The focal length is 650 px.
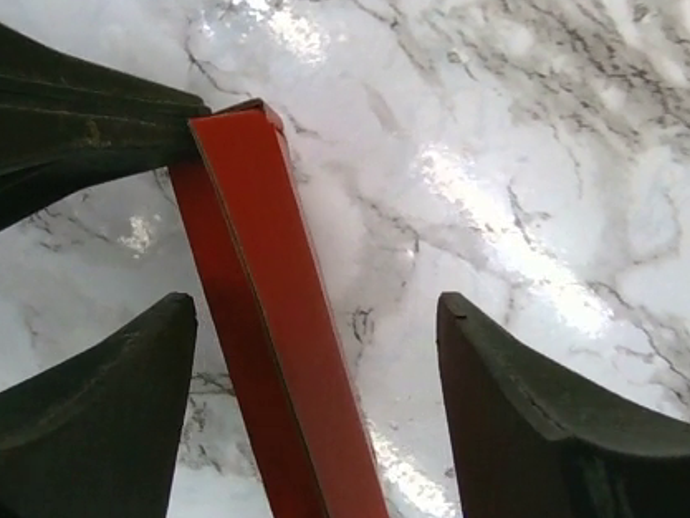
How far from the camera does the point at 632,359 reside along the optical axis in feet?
0.822

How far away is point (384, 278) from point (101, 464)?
155mm

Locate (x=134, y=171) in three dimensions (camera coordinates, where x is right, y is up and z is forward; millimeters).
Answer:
(-45, 19, 138)

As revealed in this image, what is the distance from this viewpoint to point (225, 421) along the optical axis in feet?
0.801

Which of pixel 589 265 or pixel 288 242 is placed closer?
pixel 288 242

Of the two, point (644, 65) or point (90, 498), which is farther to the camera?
point (644, 65)

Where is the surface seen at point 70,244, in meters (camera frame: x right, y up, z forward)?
(-0.098, 0.005, 0.230)

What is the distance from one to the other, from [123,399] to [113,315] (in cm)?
14.2

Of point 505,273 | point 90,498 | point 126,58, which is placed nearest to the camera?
point 90,498

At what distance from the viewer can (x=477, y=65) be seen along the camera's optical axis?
22.8cm

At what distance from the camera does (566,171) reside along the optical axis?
237 millimetres

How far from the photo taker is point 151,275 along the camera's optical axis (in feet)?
0.766

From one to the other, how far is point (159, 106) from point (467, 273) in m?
0.144

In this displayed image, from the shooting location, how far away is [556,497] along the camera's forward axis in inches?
2.76

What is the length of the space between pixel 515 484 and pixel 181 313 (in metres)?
0.079

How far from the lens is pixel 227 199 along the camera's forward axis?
0.440 ft

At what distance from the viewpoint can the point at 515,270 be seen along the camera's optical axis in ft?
0.792

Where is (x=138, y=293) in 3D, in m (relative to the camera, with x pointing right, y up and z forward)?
(-0.075, -0.012, 0.234)

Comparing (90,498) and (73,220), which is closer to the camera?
(90,498)

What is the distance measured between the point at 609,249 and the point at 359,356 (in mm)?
101

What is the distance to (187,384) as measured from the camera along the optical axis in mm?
141

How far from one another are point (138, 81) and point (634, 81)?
0.605 feet

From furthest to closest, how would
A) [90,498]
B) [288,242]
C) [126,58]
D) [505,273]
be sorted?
1. [505,273]
2. [126,58]
3. [288,242]
4. [90,498]
